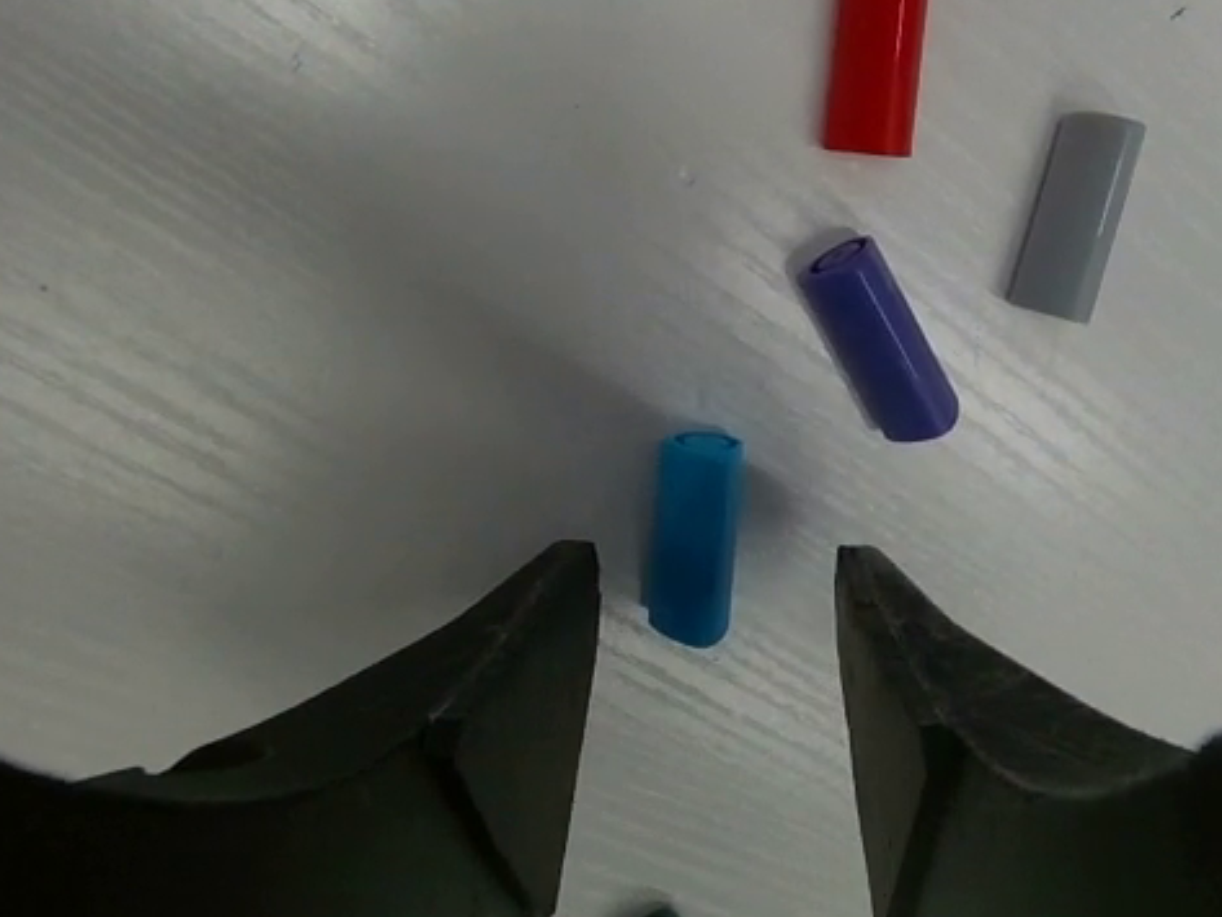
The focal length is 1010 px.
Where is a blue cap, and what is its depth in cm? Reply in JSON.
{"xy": [698, 497], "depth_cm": 14.6}
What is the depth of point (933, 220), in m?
0.150
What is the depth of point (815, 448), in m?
0.156
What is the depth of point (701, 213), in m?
0.140
